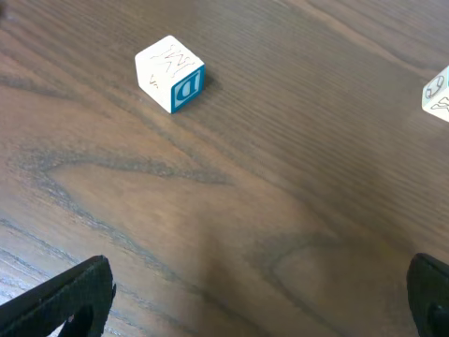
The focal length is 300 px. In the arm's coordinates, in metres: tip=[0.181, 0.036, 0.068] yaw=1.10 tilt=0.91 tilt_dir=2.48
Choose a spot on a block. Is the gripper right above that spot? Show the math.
Block: at (169, 68)
Where the gripper would land: (220, 295)
Gap right in the image ≈ -0.042 m
Gap up in the image ≈ 0.119 m
Image right, in the arm's axes = (cos(yaw), sin(yaw)) = (cos(1.10), sin(1.10)) = (0.454, 0.891)
Image up, in the arm's axes = (-sin(yaw), cos(yaw)) = (-0.891, 0.454)
Move = gap right × image right + gap up × image up = -0.042 × (0.454, 0.891) + 0.119 × (-0.891, 0.454) = (-0.125, 0.017) m
Goal = tip + move = (0.181, 0.036) + (-0.125, 0.017) = (0.056, 0.053) m
Distance to move = √((-0.125)² + 0.017²) = 0.126 m
Lined up (within 0.02 m)? 0.126 ≥ 0.02, so no
